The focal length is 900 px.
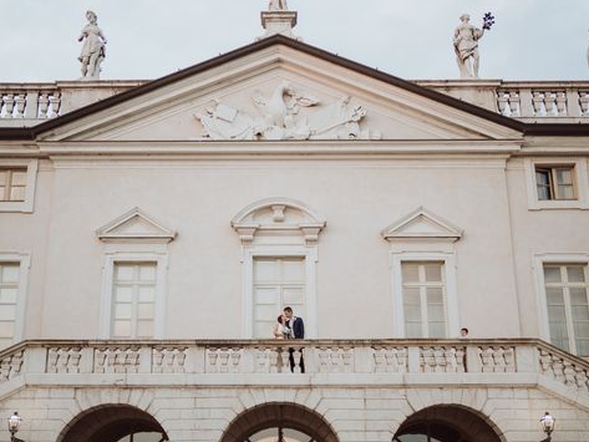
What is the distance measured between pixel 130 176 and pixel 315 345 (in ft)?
23.0

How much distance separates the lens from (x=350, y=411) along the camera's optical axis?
18.5m

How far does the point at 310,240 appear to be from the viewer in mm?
21917

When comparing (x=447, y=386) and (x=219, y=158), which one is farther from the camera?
(x=219, y=158)

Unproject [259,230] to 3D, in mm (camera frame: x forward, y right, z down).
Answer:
(22032, -851, 242)

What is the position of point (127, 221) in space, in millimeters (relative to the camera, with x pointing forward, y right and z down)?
(22074, -4093, 0)

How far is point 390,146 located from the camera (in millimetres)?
22674

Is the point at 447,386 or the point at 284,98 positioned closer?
the point at 447,386

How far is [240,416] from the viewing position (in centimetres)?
1927

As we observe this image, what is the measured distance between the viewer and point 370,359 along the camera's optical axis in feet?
61.9

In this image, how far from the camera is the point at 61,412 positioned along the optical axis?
60.4 feet

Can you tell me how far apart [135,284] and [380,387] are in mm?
6706

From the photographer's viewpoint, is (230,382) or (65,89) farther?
(65,89)

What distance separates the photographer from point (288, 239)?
22.0 metres

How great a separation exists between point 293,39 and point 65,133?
6374 millimetres

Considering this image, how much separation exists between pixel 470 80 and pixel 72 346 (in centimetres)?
1225

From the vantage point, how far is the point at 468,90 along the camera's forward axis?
23786mm

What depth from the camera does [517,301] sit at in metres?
21.6

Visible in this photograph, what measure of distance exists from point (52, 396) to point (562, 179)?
13.5 metres

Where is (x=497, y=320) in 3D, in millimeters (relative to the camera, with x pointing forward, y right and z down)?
(21389, 4750, 2329)

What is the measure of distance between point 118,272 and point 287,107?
5993mm
